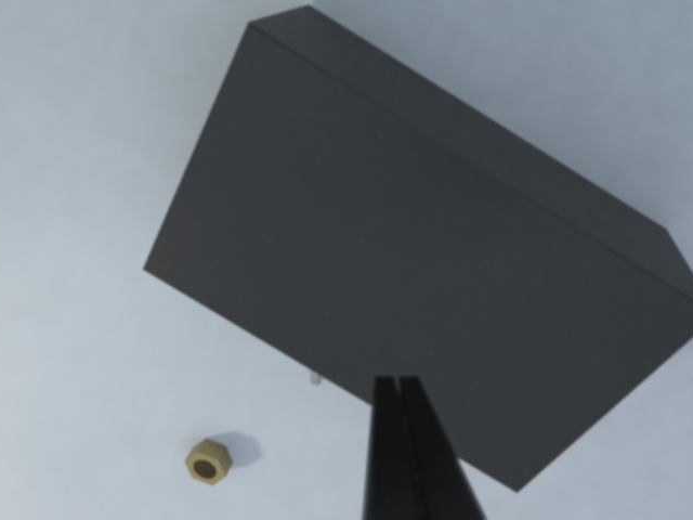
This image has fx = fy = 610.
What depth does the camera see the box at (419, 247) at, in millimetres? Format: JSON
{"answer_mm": 169}
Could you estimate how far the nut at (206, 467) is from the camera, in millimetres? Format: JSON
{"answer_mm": 310}
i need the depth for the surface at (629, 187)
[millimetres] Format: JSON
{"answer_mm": 207}
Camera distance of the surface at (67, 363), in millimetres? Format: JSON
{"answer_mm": 304}
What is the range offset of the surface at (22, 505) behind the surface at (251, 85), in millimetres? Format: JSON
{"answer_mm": 208}
